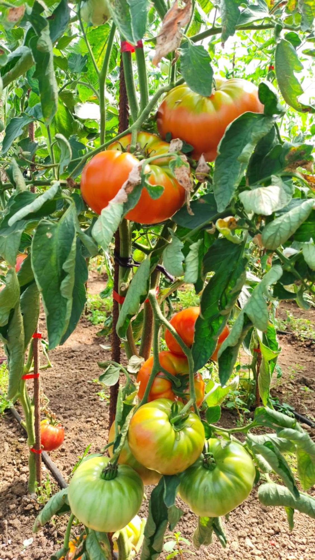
Query: Can you estimate how long the green leaf at column 56, row 271 is? Use centimetres. Number only.
Result: 12.5
Query: Before the grasp: does the ripe red tomato at column 206, row 113 fit within a 6.8 centimeters grip aperture? True or false?
Result: false
Query: camera to the green leaf at column 56, row 271 distance pls
Use centimetres. Number only.
Result: 58.4
Query: Am I right that the green tomato at column 218, row 479 is wider than 4 centimeters? True or false?
Result: true
Query: Work out how far the green tomato at column 218, row 479 is from the camera's viewpoint. Use centimetres. Number only.
Result: 68.4
